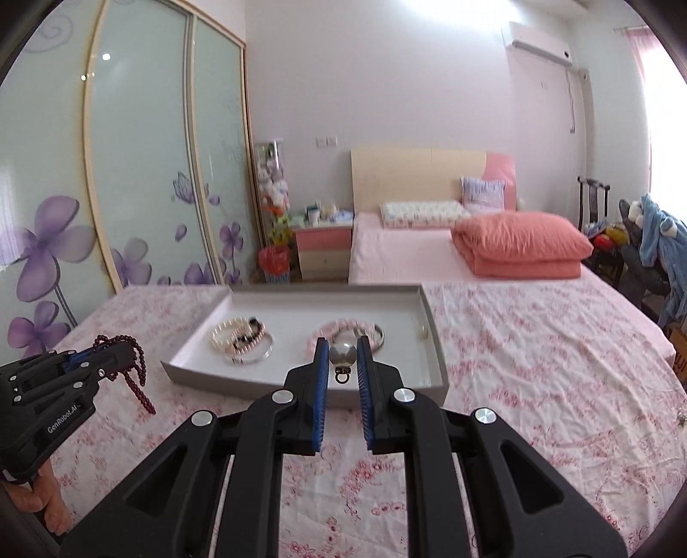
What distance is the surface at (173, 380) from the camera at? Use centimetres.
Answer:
27 cm
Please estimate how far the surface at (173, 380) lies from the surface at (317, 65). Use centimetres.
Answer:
245 cm
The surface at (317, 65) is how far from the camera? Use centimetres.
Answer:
174 cm
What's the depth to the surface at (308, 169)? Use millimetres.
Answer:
2158 mm
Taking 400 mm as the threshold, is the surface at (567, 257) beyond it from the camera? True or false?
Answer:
true
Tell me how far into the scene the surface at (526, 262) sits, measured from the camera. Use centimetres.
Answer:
101 cm
